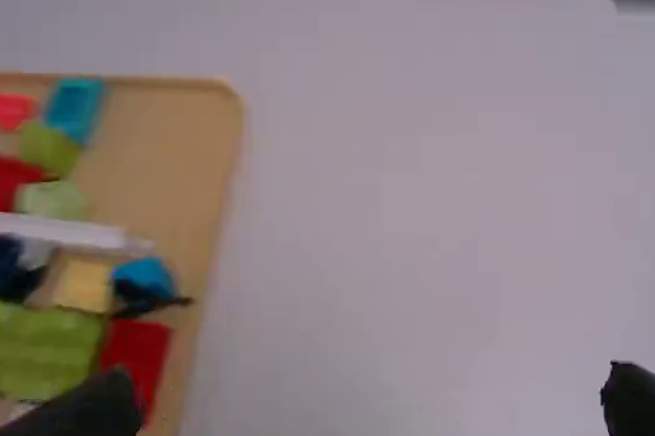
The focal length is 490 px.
[request] If a printed copy of the photo were rotated by 180 degrees twice, where would the small yellow block at (84, 284) be, right or left?
[reply] left
[request] If the ribbed green block at (31, 349) were removed, would the number of items to the left of the gripper, from the camera's view, go down?
[reply] yes
[request] If one arm comes in from the left edge of the photo and another from the right, which arm is farther from the blue block at (74, 105), left or right?
[reply] right
[request] In the camera's view, shifting the gripper which way, right or left, would narrow the sideways gap to the blue block at (74, 105)?
[reply] left
[request] Which way, left or right, should the robot turn its wrist to bring the small yellow block at (84, 284) to the middle of the picture?
[reply] left
